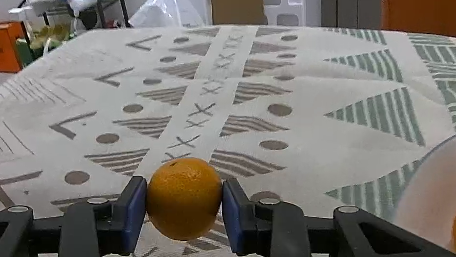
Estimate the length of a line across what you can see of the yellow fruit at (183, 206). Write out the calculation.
True span ≈ 3.0 cm
Opposite edges: (183, 158), (183, 240)
Span in the image = 240 - 158 = 82 px
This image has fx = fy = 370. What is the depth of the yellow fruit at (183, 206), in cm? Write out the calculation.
Distance = focal length × true span / span in the image = 370 × 3.0 / 82 = 13.5 cm
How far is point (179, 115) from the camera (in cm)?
29.6
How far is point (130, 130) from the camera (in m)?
0.29
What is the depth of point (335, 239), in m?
0.08
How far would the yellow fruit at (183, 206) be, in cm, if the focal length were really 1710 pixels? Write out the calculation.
Distance = focal length × true span / span in the image = 1710 × 3.0 / 82 = 62.6 cm
